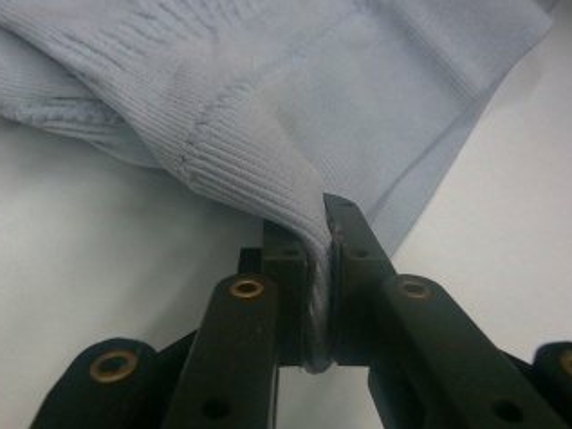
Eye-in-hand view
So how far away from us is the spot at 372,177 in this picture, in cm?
12.5
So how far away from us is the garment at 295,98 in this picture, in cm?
12.4
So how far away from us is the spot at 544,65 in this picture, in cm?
17.4
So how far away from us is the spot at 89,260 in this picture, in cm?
12.1
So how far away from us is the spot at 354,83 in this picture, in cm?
13.6
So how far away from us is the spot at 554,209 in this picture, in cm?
14.6
